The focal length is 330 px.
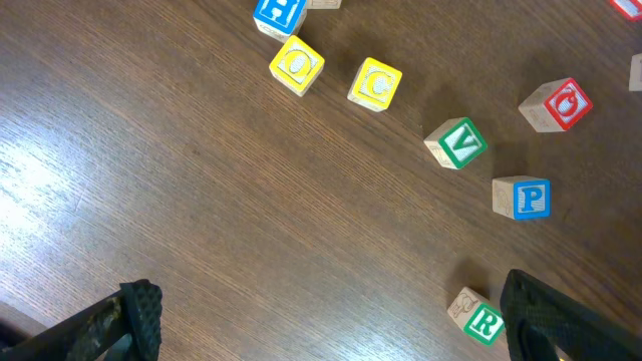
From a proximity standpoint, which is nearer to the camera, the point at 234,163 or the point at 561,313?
the point at 561,313

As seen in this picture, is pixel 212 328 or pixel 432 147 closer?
pixel 432 147

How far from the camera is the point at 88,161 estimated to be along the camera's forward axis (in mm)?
270

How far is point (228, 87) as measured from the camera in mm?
269

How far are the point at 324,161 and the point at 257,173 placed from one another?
58 mm

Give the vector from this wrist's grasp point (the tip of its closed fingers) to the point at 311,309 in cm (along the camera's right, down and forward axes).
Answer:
(-0.8, 8.2, 19.9)

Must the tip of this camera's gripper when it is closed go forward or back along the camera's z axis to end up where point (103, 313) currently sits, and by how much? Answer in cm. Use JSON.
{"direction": "back", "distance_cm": 2.4}

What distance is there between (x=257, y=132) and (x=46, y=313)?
245mm

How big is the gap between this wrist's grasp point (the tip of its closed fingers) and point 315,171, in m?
0.189

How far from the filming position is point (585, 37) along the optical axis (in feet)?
0.908

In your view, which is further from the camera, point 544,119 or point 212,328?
point 212,328

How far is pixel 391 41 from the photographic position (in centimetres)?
27.0

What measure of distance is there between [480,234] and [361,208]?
11.2 centimetres

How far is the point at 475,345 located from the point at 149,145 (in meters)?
0.345

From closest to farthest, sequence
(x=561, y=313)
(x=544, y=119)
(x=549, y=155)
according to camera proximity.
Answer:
(x=561, y=313)
(x=544, y=119)
(x=549, y=155)

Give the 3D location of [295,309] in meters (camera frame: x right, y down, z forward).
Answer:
(-0.023, 0.115, 0.293)

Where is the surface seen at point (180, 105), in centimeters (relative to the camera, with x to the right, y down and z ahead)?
(-11.7, -6.3, 26.8)

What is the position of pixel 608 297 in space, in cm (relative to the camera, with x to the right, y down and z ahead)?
(27.1, 10.9, 30.4)

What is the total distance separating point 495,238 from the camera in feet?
0.962

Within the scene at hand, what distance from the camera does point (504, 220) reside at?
292 mm

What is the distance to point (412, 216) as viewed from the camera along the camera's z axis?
0.288 metres

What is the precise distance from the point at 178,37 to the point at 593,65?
0.353m

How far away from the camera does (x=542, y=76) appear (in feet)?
0.914

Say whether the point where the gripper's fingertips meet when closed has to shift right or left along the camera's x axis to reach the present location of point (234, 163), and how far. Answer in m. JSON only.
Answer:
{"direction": "left", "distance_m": 0.073}

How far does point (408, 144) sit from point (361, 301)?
0.480 ft

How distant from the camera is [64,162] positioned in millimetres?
270

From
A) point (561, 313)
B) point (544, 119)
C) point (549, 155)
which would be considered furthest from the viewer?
point (549, 155)
